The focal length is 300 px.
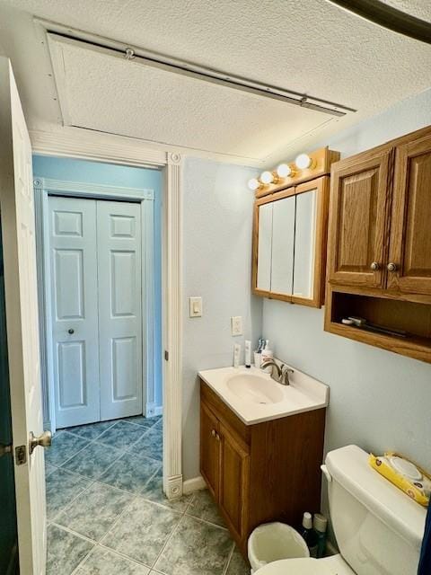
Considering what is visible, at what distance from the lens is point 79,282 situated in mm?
2613

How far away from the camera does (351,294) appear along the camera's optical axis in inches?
50.3

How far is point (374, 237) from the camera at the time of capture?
1.08m

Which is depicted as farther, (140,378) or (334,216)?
(140,378)

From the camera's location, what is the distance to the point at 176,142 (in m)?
1.65

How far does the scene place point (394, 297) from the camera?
1.02m

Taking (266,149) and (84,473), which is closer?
(266,149)

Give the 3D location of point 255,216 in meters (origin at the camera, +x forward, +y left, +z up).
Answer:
(1.98, -0.26, 0.47)

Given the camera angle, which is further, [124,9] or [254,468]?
[254,468]

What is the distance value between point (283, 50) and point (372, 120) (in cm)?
63

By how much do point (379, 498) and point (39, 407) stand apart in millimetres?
1463

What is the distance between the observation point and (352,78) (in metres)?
1.05

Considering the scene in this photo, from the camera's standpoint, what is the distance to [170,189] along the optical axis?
1776 mm

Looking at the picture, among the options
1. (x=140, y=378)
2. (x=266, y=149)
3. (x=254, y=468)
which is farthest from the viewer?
(x=140, y=378)

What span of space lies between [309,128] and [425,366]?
46.0 inches

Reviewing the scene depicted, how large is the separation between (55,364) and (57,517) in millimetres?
1186

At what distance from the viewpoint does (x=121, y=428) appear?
274 cm

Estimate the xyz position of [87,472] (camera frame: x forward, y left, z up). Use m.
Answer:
(2.15, 0.92, -1.33)

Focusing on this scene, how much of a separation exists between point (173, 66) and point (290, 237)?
976mm

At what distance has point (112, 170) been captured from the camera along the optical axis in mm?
2588

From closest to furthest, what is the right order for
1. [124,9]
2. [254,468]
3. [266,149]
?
[124,9] → [254,468] → [266,149]

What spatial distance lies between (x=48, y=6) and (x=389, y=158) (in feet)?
3.60

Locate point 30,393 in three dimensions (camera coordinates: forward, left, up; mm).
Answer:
(981, 607, -348)
